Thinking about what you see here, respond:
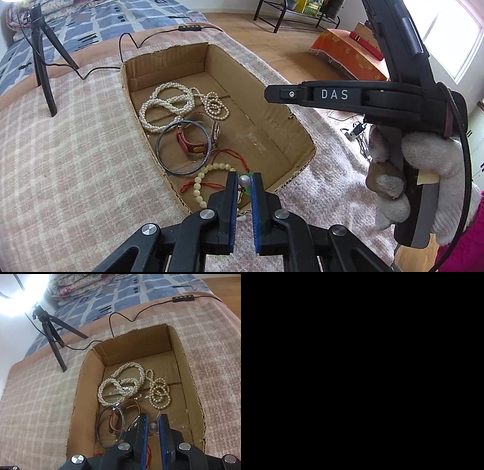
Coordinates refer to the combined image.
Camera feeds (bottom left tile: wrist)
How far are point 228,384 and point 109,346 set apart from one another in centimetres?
23.2

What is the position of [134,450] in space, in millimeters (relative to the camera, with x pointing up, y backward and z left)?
(-44, -76, -6)

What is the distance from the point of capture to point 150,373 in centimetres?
26.8

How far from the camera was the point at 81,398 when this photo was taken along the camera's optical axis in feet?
0.798

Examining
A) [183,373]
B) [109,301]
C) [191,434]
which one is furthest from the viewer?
[109,301]

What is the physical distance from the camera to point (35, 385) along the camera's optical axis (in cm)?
45.2

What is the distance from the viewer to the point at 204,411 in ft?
0.623

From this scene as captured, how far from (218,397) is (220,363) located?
0.069 meters

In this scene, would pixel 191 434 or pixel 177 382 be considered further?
pixel 177 382

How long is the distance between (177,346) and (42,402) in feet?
1.211

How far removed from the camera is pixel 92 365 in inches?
11.68

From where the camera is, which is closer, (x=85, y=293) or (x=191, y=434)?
(x=191, y=434)

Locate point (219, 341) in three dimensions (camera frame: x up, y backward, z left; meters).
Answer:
(0.065, -0.247, -0.195)

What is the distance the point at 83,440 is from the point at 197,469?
194mm

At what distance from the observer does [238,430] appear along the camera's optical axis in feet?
0.482

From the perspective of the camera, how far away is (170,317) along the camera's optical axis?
0.361 m

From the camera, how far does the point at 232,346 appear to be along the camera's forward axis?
0.225m
